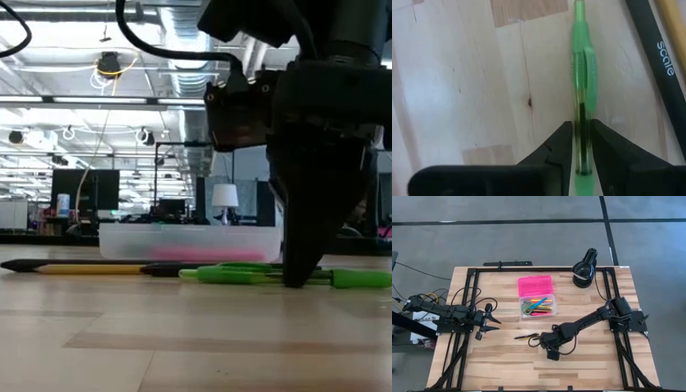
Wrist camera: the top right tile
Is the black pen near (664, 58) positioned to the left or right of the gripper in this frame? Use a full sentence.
From the hand's current position, the black pen near (664, 58) is to the right.
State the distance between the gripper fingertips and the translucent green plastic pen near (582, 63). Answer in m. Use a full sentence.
From the fingertips, the distance to the translucent green plastic pen near (582, 63) comes to 0.040 m.
